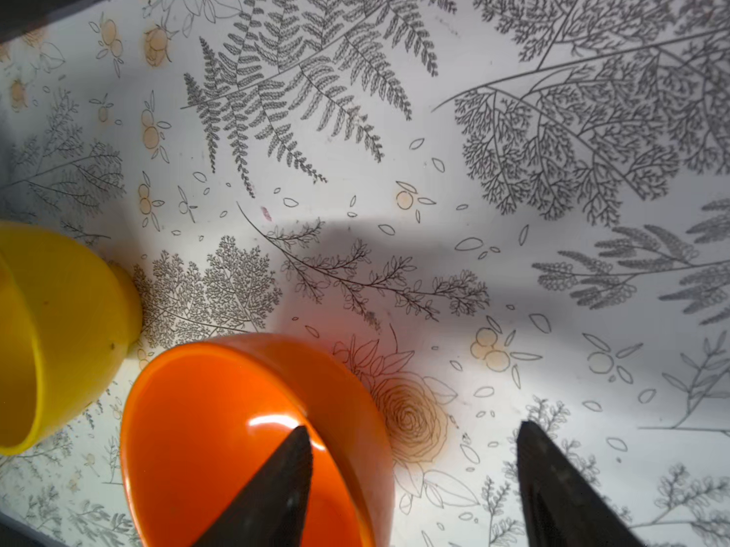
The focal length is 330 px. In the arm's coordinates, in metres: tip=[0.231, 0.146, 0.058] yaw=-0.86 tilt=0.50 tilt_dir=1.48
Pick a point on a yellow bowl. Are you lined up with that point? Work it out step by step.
Yellow bowl: pixel (37, 311)
Spot straight below the gripper: (455, 368)
Error right in the image ≈ -0.171 m
Error up in the image ≈ 0.021 m
Image right, in the arm's axes = (cos(yaw), sin(yaw)) = (cos(-0.86), sin(-0.86)) = (0.652, -0.758)
Image up, in the arm's axes = (-sin(yaw), cos(yaw)) = (0.758, 0.652)
Move = error right * image right + error up * image up = -0.171 * (0.652, -0.758) + 0.021 * (0.758, 0.652) = (-0.096, 0.143) m
Goal = tip + move = (0.231, 0.146) + (-0.096, 0.143) = (0.135, 0.289) m
Length of the move = sqrt((-0.096)^2 + 0.143^2) = 0.172 m
Lined up (within 0.02 m)? 0.172 >= 0.02, so no
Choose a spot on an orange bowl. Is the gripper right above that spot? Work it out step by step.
Orange bowl: pixel (217, 430)
Spot straight below the gripper: (455, 368)
Error right in the image ≈ -0.096 m
Error up in the image ≈ -0.028 m
Image right, in the arm's axes = (cos(yaw), sin(yaw)) = (cos(-0.86), sin(-0.86)) = (0.652, -0.758)
Image up, in the arm's axes = (-sin(yaw), cos(yaw)) = (0.758, 0.652)
Move = error right * image right + error up * image up = -0.096 * (0.652, -0.758) + (-0.028) * (0.758, 0.652) = (-0.084, 0.055) m
Goal = tip + move = (0.231, 0.146) + (-0.084, 0.055) = (0.147, 0.201) m
Length of the move = sqrt((-0.084)^2 + 0.055^2) = 0.100 m
Lined up (within 0.02 m)? 0.100 >= 0.02, so no
